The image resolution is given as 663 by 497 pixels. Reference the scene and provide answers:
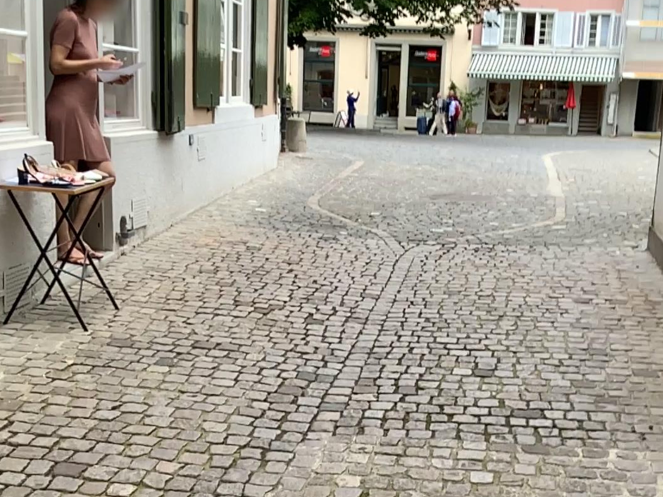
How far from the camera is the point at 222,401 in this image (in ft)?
12.9

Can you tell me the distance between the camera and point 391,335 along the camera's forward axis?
4.91 meters

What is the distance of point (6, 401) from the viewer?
150 inches

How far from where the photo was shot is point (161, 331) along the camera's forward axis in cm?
483

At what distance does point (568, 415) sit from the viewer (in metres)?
3.84

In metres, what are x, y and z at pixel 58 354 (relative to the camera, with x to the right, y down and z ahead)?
(-1.19, 0.47, 4.39)

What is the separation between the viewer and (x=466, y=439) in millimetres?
3592

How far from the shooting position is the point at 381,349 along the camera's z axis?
184 inches

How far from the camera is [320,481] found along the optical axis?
3212 millimetres

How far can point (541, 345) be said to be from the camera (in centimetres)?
476
